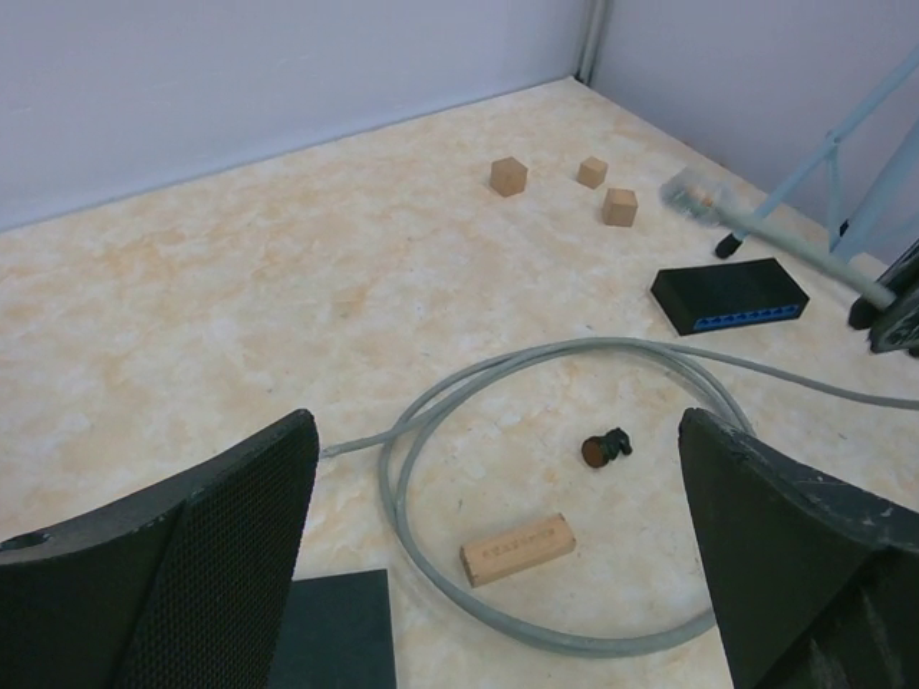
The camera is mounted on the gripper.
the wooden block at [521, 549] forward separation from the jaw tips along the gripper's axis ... 8 cm.
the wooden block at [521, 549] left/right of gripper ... Right.
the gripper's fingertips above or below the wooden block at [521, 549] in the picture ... Above.
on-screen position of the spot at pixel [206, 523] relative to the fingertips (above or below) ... Below.
